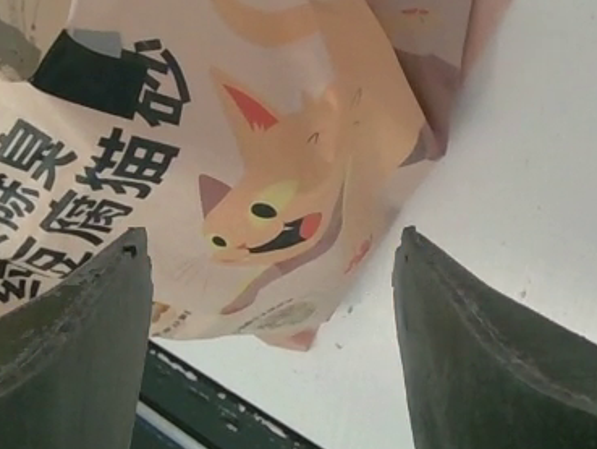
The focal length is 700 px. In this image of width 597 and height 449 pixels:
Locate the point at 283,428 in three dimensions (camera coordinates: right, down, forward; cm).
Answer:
(-1.0, 12.9, 45.9)

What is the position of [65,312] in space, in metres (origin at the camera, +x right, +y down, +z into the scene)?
(-0.033, 0.012, 0.099)

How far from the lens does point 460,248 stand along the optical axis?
1.196ft

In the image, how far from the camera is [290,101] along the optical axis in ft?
0.830

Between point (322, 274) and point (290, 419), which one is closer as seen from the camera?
point (322, 274)

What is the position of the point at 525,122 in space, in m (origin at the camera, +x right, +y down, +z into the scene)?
(0.108, -0.049, 0.332)

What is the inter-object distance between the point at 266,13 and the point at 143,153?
69 mm

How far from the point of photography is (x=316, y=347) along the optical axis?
1.416 feet

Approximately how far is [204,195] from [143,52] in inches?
2.15

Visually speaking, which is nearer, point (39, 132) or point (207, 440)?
point (39, 132)

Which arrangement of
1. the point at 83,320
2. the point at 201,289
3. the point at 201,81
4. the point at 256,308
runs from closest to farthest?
the point at 83,320 → the point at 201,81 → the point at 201,289 → the point at 256,308

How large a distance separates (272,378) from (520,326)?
0.374 m

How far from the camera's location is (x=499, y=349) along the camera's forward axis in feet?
0.290

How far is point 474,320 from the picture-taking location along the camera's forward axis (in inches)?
3.84

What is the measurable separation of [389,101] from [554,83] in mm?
80

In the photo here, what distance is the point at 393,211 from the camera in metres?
0.373

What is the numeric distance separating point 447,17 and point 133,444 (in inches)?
15.70

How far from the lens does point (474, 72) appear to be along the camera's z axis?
342 mm

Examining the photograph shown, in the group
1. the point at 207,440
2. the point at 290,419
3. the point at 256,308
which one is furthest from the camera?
the point at 207,440

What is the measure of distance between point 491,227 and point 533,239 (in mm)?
21

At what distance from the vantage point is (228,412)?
485 millimetres

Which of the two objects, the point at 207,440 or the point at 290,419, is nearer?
the point at 290,419

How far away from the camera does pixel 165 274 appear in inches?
10.18
